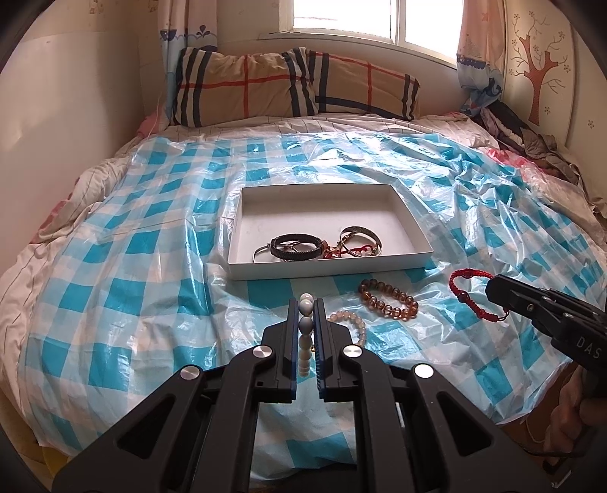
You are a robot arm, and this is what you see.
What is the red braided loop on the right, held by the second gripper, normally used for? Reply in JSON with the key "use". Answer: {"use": "worn around the wrist as a bracelet"}
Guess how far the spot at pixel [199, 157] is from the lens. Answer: About 24.8 in from the camera.
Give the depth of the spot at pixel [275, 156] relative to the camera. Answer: That's 25.5 in.
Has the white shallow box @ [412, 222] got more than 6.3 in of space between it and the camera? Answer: Yes
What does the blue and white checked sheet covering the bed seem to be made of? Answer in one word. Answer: Plastic
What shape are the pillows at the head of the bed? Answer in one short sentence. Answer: The pillows are rectangular.
